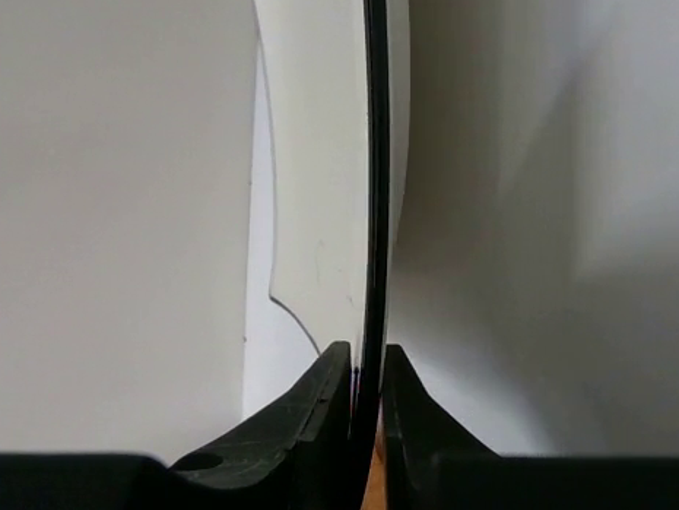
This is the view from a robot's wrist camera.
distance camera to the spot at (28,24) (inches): 13.6
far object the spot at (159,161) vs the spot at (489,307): spot at (159,161)
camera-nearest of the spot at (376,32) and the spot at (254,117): spot at (376,32)
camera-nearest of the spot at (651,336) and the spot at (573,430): spot at (651,336)
